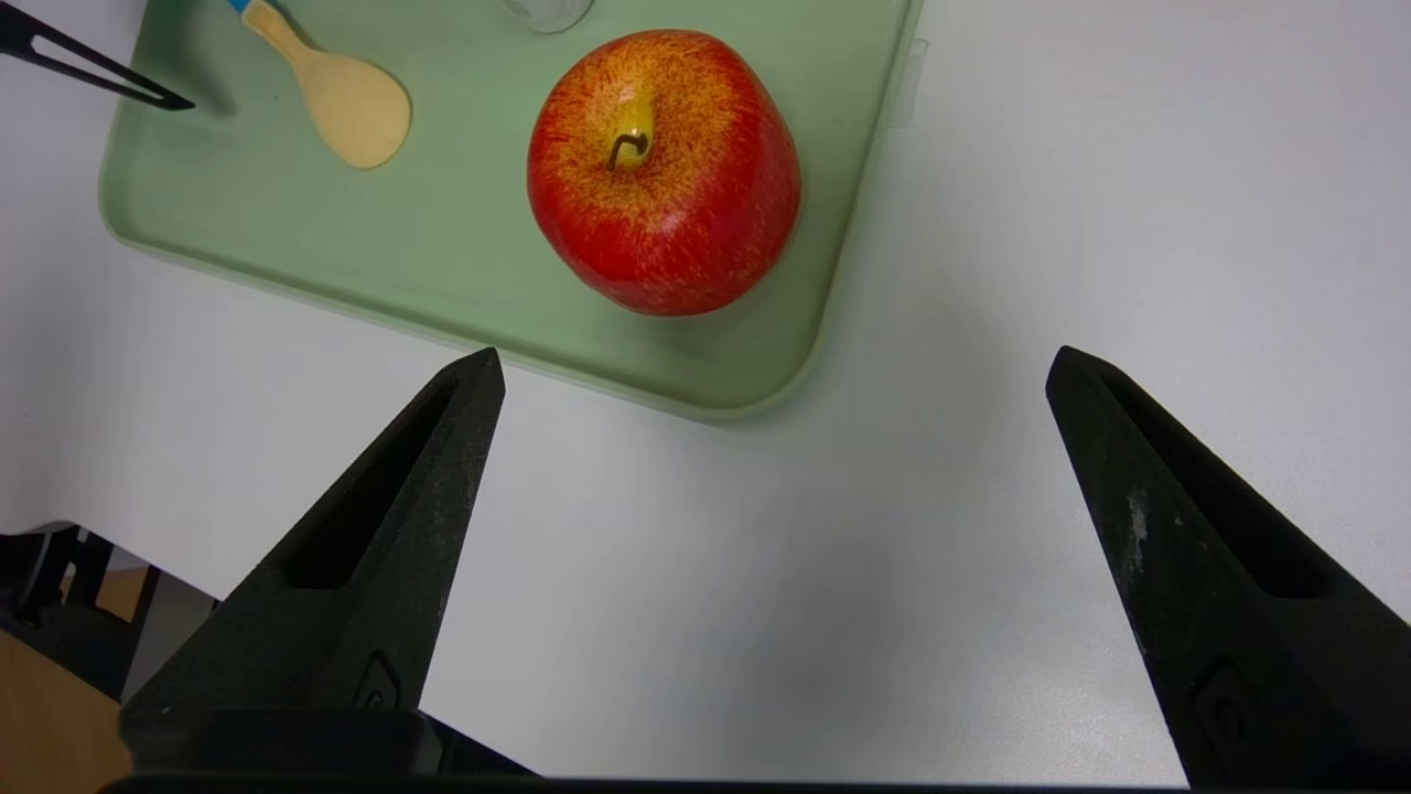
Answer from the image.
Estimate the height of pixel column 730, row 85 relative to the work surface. 0.068m
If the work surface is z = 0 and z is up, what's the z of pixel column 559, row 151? 0.072m
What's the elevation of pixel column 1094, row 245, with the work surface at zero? 0.000m
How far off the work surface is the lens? 0.234m
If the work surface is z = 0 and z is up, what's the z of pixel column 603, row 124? 0.067m
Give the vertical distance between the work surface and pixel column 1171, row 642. 0.136m
